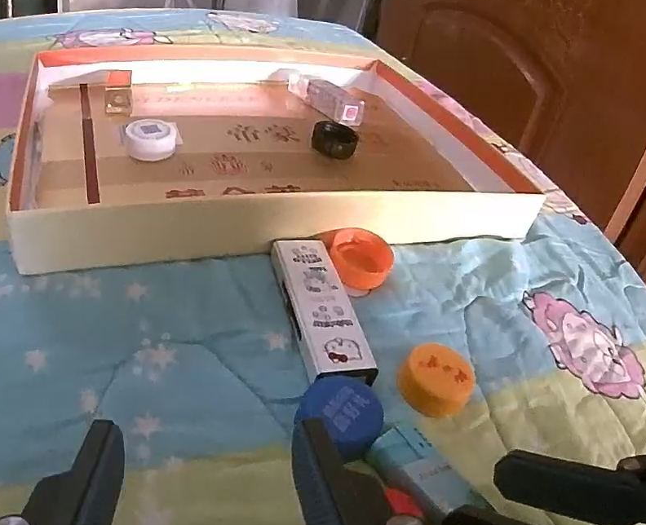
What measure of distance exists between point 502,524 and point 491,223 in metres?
0.20

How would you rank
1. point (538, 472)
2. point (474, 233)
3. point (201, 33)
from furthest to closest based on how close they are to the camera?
1. point (201, 33)
2. point (474, 233)
3. point (538, 472)

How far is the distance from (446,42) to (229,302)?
93.5cm

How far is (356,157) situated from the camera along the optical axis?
0.33 metres

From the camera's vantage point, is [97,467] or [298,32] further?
[298,32]

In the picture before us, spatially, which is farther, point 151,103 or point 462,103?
point 462,103

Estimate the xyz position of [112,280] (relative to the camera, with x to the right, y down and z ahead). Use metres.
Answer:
(-0.087, 0.007, 0.196)

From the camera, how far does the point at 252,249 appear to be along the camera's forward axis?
22.9cm

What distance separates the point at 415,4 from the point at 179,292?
107.5cm

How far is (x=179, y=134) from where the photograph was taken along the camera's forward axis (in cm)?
29.3

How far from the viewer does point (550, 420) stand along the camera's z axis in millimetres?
198

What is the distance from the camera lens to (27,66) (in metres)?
0.37

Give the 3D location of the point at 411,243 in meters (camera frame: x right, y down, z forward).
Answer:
(0.049, -0.011, 0.273)

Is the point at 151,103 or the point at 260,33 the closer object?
the point at 151,103

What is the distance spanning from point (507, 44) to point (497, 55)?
34 millimetres

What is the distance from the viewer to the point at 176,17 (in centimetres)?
58.2

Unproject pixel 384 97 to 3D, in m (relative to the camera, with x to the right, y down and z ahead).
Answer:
(0.060, -0.147, 0.432)

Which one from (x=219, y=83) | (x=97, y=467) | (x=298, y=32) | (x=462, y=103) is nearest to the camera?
(x=97, y=467)

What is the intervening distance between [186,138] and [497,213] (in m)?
0.19

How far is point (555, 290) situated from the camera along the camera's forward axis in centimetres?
27.7

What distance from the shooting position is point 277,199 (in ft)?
0.71

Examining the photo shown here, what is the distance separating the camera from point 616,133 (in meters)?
0.59

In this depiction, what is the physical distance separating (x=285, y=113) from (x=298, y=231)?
0.529 feet
